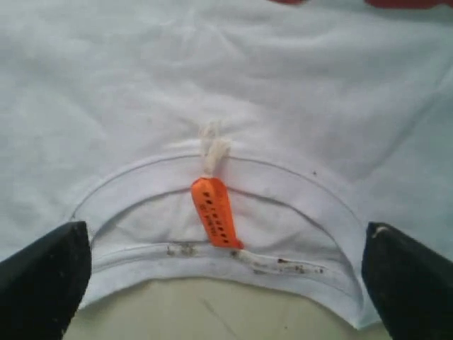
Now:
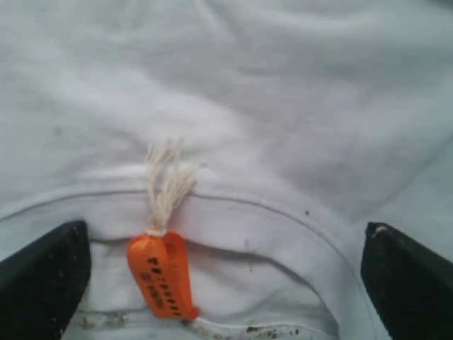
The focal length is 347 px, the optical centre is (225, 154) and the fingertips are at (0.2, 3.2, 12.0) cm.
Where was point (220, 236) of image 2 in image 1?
[250, 186]
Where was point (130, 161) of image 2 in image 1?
[189, 136]
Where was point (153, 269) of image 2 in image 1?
[207, 201]
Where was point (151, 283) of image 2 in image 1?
[207, 213]
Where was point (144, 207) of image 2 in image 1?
[200, 166]
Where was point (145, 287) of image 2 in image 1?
[203, 216]
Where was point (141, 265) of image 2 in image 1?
[199, 198]
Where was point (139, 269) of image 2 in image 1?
[199, 201]
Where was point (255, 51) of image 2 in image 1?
[260, 64]
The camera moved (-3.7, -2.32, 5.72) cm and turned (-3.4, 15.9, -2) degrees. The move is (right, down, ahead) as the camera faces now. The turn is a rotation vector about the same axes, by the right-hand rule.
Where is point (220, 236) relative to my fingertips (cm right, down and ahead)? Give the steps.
In image 1: (250, 186)
Lens distortion: small
Without the rotation = (250, 186) rotated by (3.4, -15.9, 2) degrees = (152, 165)
Parallax in y = 165 - 236 = -71 px
Pixels from centre = 165 - 154 = 11 px
Depth = (focal length * move down - pixels from centre * move ahead) / parallax = (347 * (-2.32) - 11 * 5.72) / (-71) = (-805.04 - 62.92) / (-71) = -867.96 / (-71) = 12.2 cm
Right of the camera = (x - centre x) * depth / focal length = (220 - 225) * 12.2 / 347 = -0.2 cm
Down from the camera = (y - centre y) * depth / focal length = (236 - 154) * 12.2 / 347 = 2.9 cm
From the fingertips = (right, down, depth) - fingertips = (-0.2, 2.9, 12.2) - (0.2, 3.2, 12.0) = (-0.4, -0.3, 0.2) cm
Between the fingers? yes
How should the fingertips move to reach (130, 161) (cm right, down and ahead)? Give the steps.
In image 1: (189, 136)
Lens distortion: small
Without the rotation = (189, 136) rotated by (3.4, -15.9, 2) degrees = (87, 110)
Parallax in y = 110 - 161 = -51 px
Pixels from centre = 110 - 154 = -44 px
Depth = (focal length * move down - pixels from centre * move ahead) / parallax = (347 * (-2.32) - (-44) * 5.72) / (-51) = (-805.04 - (-251.68)) / (-51) = -553.36 / (-51) = 10.9 cm
Right of the camera = (x - centre x) * depth / focal length = (130 - 225) * 10.9 / 347 = -3.0 cm
Down from the camera = (y - centre y) * depth / focal length = (161 - 154) * 10.9 / 347 = 0.2 cm
From the fingertips = (right, down, depth) - fingertips = (-3.0, 0.2, 10.9) - (0.2, 3.2, 12.0) = (-3.2, -3.0, -1.1) cm
Between the fingers? no
